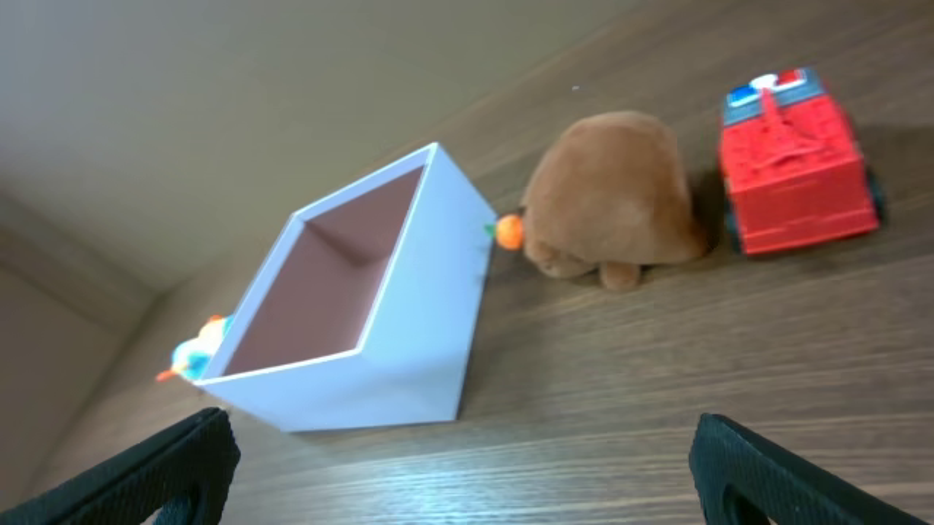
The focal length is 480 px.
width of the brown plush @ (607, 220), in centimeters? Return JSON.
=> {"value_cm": 9.6}
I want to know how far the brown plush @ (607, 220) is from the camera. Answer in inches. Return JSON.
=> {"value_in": 10.3}
